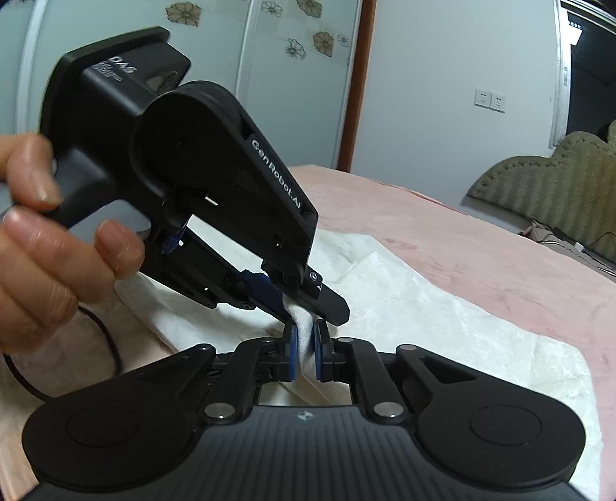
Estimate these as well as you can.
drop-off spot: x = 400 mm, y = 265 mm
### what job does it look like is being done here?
it looks like a white piece of fabric is being handled or folded on a bed using two grippers.

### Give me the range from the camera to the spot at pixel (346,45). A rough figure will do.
135 centimetres from the camera.

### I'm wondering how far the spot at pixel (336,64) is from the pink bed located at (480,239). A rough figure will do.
Around 139 centimetres, point to point.

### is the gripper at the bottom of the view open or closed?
it's nearly closed, with a bit of white fabric pinched between its fingers.

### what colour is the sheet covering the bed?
light pink

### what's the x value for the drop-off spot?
400 mm

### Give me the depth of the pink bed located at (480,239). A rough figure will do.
The pink bed located at (480,239) sits about 56 centimetres away.

